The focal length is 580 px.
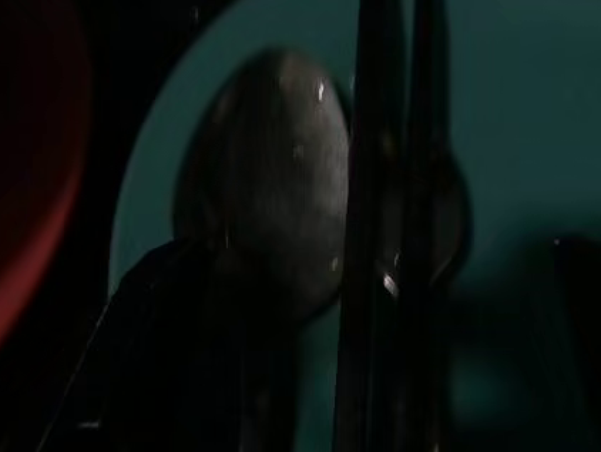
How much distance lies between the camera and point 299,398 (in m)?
0.12

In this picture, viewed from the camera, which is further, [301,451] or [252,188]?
[252,188]

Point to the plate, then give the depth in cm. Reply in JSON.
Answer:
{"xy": [594, 63], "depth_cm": 14.8}

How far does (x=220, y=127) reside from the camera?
0.14 meters

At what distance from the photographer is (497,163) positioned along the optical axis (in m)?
0.14

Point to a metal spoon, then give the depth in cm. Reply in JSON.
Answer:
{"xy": [274, 177], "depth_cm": 13.6}

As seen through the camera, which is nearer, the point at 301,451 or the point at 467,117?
the point at 301,451

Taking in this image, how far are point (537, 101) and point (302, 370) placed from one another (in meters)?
0.09

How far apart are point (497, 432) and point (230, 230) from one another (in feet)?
0.23

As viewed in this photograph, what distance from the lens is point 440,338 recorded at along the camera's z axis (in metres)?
0.12

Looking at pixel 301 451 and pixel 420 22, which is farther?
pixel 420 22

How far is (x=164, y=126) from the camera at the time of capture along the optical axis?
0.465 feet

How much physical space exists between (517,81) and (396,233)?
0.06 m

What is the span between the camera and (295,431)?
11.3cm

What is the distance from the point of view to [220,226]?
133 millimetres

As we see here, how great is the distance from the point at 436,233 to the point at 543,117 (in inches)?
1.85

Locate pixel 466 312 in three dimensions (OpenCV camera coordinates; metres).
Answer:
(0.036, 0.019, 0.124)

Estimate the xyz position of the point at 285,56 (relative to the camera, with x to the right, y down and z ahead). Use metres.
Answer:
(-0.004, -0.043, 0.147)

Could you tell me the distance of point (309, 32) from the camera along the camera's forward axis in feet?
0.50
